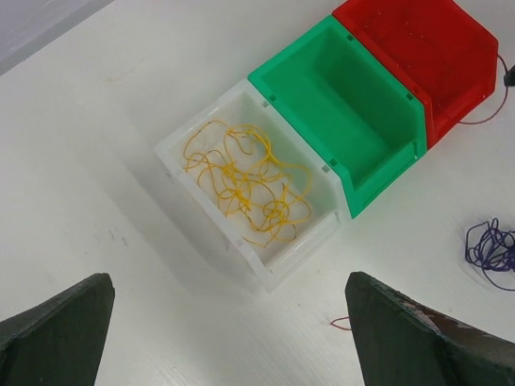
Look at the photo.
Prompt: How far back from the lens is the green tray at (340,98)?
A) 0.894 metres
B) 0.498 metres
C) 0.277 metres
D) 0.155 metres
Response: B

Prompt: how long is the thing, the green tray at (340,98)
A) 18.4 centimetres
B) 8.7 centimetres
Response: A

